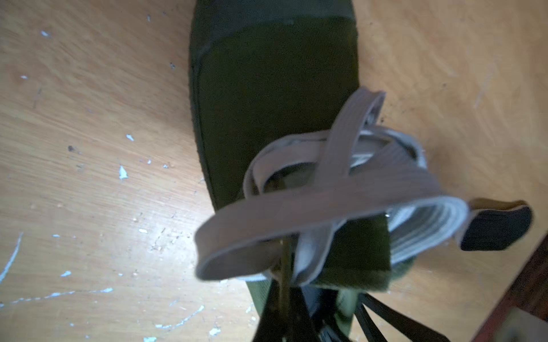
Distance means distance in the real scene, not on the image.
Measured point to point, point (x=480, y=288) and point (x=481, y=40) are 46.3cm apart.
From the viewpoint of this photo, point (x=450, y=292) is 34.5cm away.
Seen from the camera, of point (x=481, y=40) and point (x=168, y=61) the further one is point (x=481, y=40).
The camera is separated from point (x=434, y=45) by 16.7cm.
